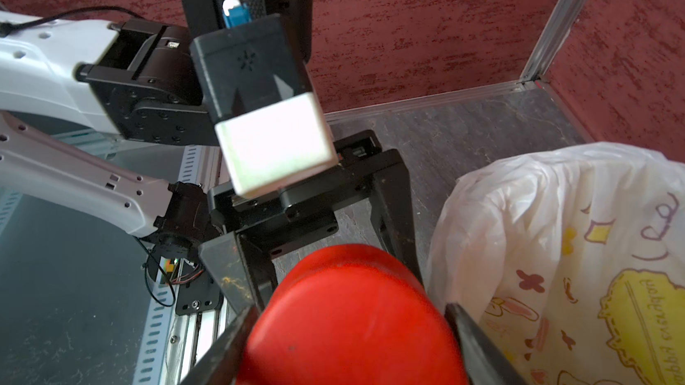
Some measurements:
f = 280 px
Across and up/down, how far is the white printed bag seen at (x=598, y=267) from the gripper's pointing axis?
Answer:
0.200 m right and 0.079 m down
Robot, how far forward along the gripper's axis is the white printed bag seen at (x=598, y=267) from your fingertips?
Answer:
0.104 m
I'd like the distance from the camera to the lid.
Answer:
0.072 m
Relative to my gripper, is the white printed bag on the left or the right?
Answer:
right
